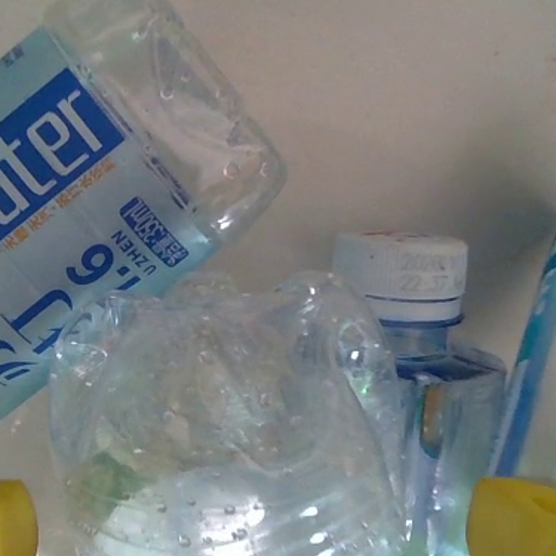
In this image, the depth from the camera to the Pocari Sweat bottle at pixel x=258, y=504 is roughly 9 cm.
